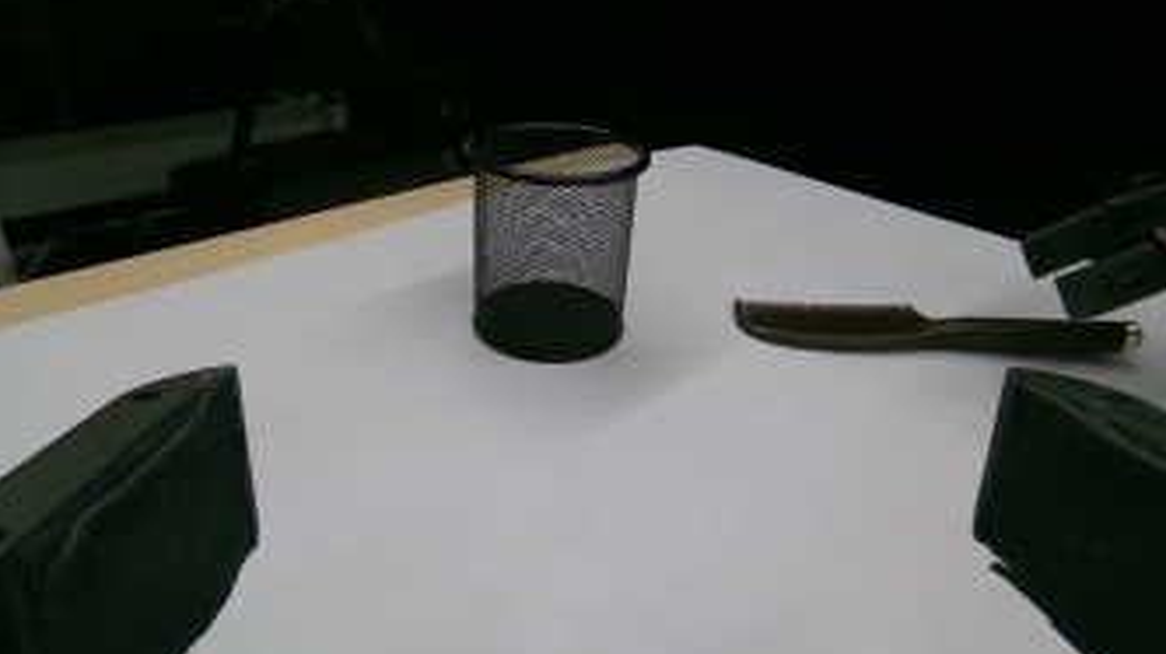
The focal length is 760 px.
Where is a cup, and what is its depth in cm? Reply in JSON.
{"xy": [523, 278], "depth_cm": 36.7}
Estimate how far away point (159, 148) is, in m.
1.543
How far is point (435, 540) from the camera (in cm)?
28.3
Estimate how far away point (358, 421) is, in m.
0.342
